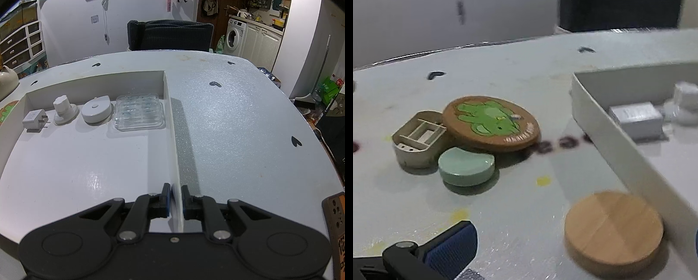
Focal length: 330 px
What's the range from the camera to the shallow white tray at (x=631, y=164) in millimetres? No need to be exact. Return JSON.
Answer:
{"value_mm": 241}
If you measured from the camera, would the small beige open box at (x=418, y=138) or the spot at pixel (x=697, y=221) be closer? Return JSON.
Answer:
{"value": "spot at pixel (x=697, y=221)"}
The spot at pixel (x=487, y=80) nearer to the lens than the spot at pixel (x=632, y=210)? Return JSON.
Answer:
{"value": false}
